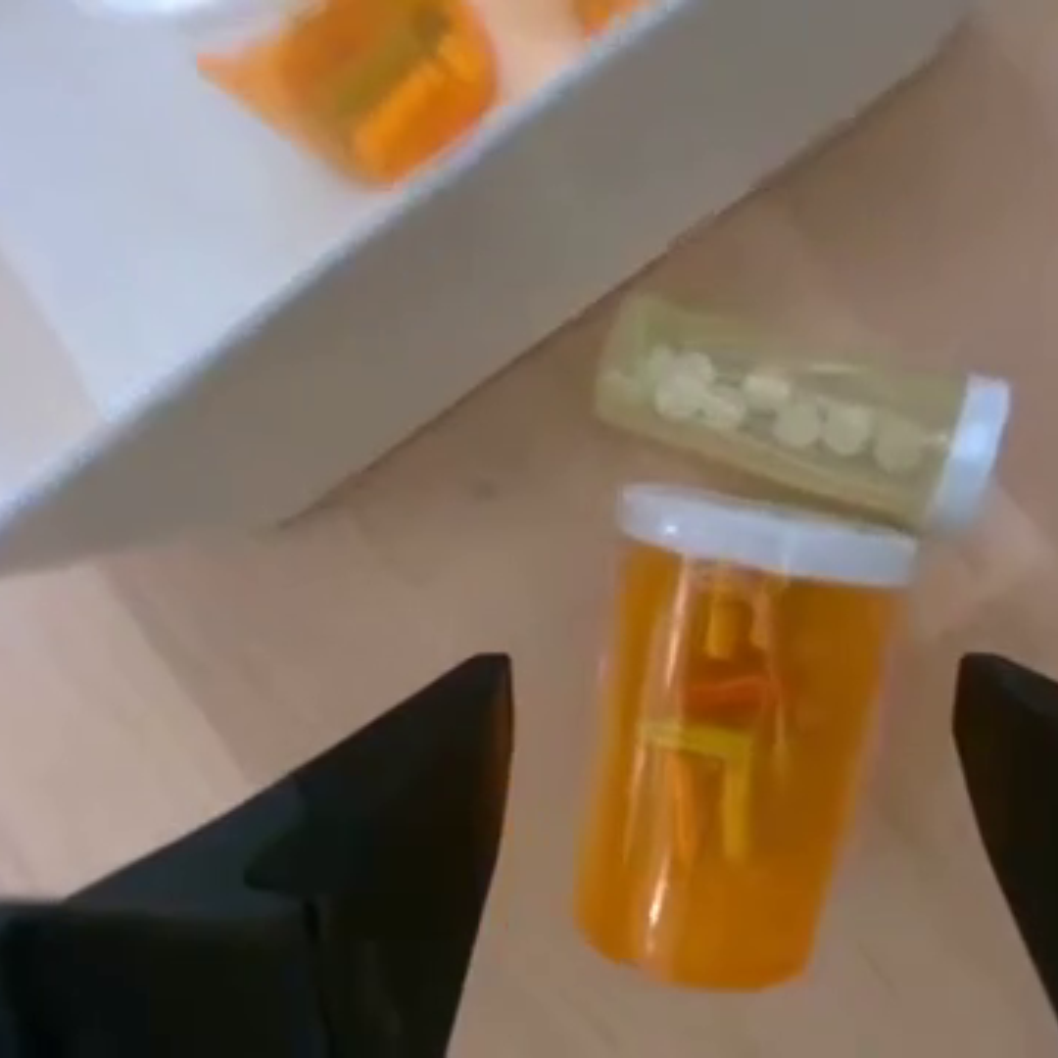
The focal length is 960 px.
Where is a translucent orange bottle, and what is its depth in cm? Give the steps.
Position in the image: (762, 586)
Endpoints: (684, 982), (772, 505)
Apparent span = √((772 − 684)² + (982 − 505)²) = 485 px
Real span ≈ 6.7 cm
Distance from the camera = focal length × real span ÷ apparent span = 960 × 6.7 ÷ 485 = 13.3 cm
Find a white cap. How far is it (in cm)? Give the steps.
Position in the image: (965, 483)
Endpoints: (946, 532), (995, 381)
Apparent span = √((995 − 946)² + (532 − 381)²) = 159 px
Real span ≈ 2.4 cm
Distance from the camera = focal length × real span ÷ apparent span = 960 × 2.4 ÷ 159 = 14.5 cm
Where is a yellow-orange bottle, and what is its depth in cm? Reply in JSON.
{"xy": [362, 74], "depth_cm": 16.0}
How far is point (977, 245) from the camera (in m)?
0.17
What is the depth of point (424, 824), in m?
0.07
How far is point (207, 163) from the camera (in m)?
0.18
